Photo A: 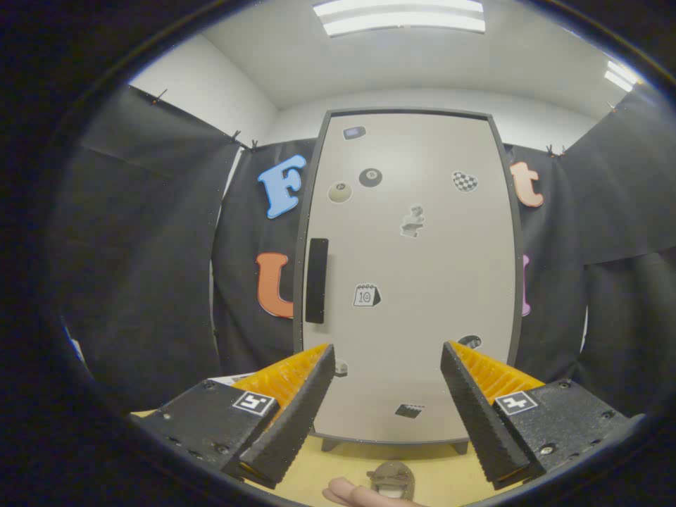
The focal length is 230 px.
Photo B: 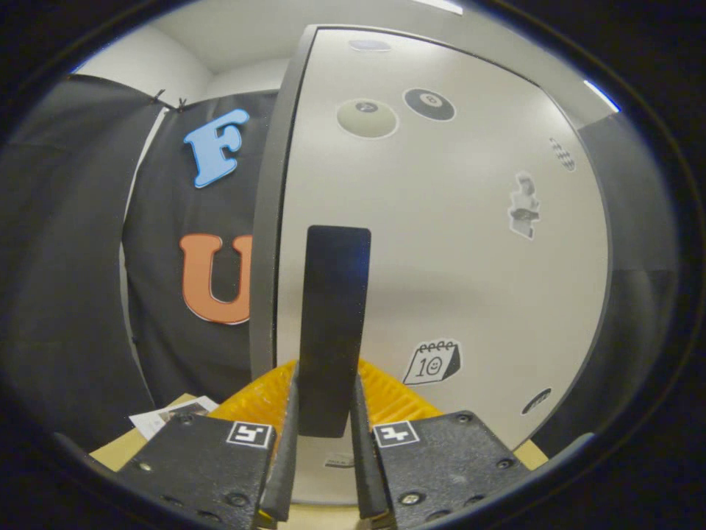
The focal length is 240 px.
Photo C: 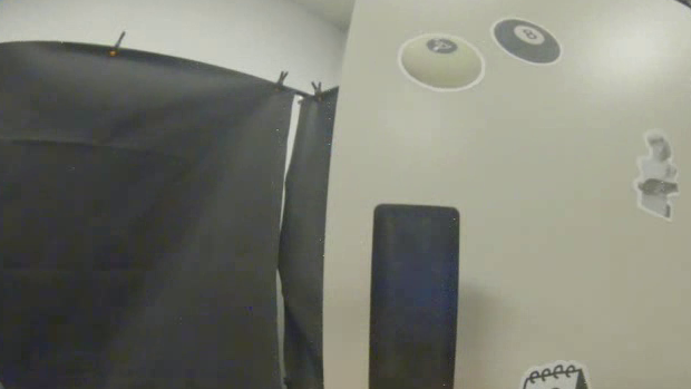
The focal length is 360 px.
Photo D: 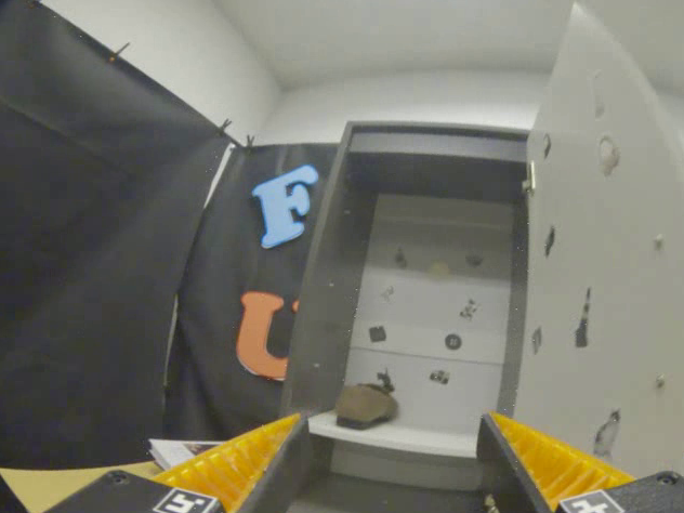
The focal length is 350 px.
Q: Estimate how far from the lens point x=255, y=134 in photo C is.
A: 133.5cm
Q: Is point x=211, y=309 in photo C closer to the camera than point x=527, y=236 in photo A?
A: No
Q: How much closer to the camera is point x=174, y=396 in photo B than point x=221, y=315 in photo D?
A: 66.1cm
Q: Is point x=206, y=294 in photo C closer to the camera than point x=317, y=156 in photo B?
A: No
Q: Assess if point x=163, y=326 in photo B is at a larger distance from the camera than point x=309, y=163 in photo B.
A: Yes
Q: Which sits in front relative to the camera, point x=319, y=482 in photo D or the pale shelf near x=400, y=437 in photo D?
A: The pale shelf near x=400, y=437 in photo D
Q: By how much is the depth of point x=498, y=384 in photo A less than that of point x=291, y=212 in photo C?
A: 129.8cm
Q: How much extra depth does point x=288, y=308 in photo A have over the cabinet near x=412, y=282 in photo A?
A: 53.4cm
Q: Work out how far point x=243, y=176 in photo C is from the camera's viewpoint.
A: 125.7cm
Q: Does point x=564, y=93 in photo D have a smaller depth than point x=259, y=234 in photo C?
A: Yes
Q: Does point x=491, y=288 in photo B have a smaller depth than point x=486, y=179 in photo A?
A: Yes
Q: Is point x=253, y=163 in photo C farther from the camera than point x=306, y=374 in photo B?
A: Yes
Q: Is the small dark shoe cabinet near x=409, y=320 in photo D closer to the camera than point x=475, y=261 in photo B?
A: No
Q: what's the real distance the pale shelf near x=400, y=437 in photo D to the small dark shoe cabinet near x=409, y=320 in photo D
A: 32.1cm
